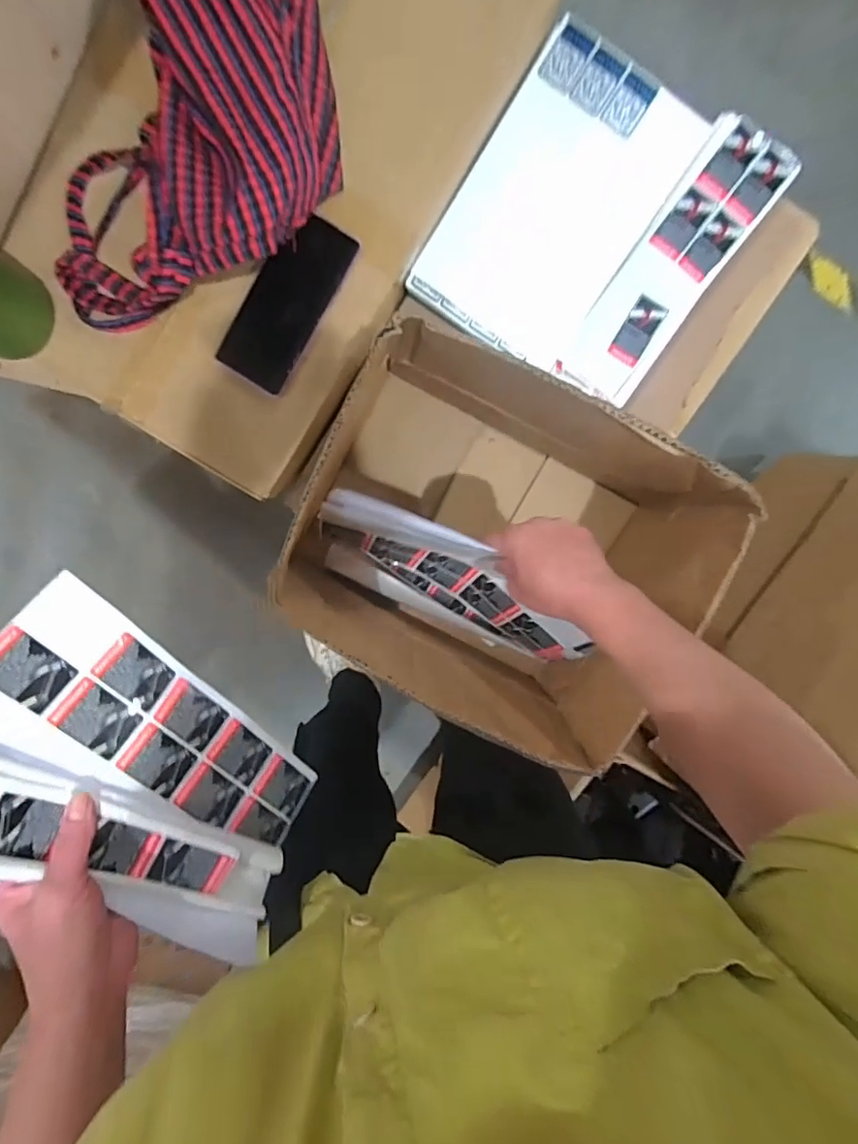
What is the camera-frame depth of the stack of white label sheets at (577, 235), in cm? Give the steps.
Edge pixels: (656, 78), (495, 349)
Physical size across the view ~ 32.1 cm
Apparent size = sqrt((656 - 495)**2 + (349 - 78)**2) = 315 px
Focal length ~ 560 px
Depth = focal length * physical size / apparent size = 560 * 32.1 / 315 = 57.1 cm
